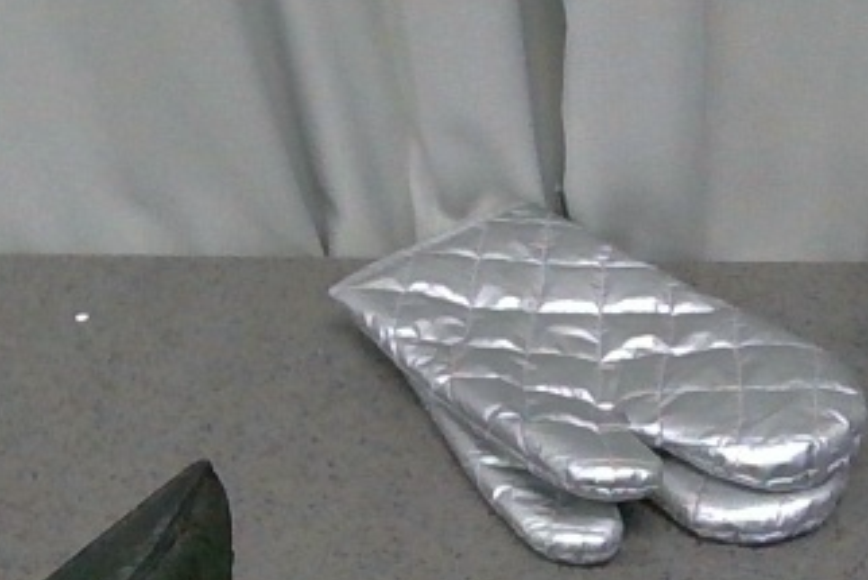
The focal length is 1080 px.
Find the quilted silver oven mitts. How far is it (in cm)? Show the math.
Position in the image: (607, 379)
Endpoints: (343, 281), (822, 523)
Size in the image = √((822 − 343)² + (523 − 281)²) = 537 px
Physical size ≈ 27.9 cm
Depth = focal length × physical size / size in the image = 1080 × 27.9 / 537 = 56.1 cm
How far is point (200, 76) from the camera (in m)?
0.611
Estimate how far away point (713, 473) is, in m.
0.480
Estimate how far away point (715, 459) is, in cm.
47.7
